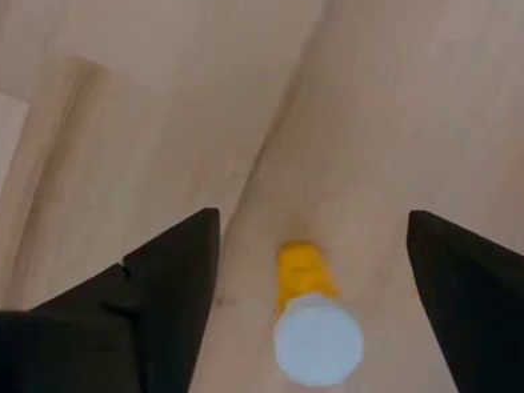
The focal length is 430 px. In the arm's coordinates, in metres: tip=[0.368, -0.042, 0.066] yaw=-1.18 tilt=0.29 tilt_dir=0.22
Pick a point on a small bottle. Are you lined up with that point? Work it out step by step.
Small bottle: at (311, 313)
Spot straight below the gripper: (298, 192)
Offset right in the image ~ -0.001 m
Offset up in the image ~ -0.027 m
Image right, in the arm's axes = (cos(yaw), sin(yaw)) = (cos(-1.18), sin(-1.18)) = (0.381, -0.925)
Image up, in the arm's axes = (-sin(yaw), cos(yaw)) = (0.925, 0.381)
Move = offset right * image right + offset up * image up = -0.001 * (0.381, -0.925) + (-0.027) * (0.925, 0.381) = (-0.025, -0.009) m
New position = tip + move = (0.368, -0.042) + (-0.025, -0.009) = (0.343, -0.051) m
Length of the move = sqrt((-0.025)**2 + (-0.009)**2) = 0.027 m
Lined up (within 0.02 m)? 0.027 >= 0.02, so no
